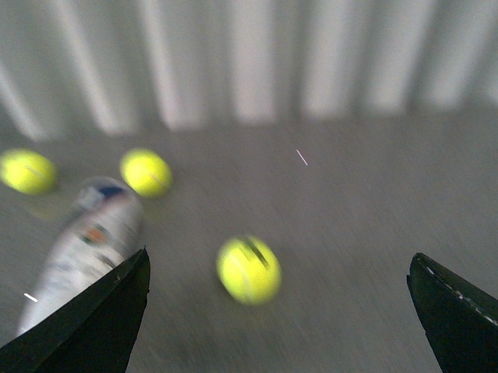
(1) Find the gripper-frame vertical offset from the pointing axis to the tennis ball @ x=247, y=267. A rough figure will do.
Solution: down by 7 in
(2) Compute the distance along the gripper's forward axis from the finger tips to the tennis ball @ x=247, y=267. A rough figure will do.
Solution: 7 in
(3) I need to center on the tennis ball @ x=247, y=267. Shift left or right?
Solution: left
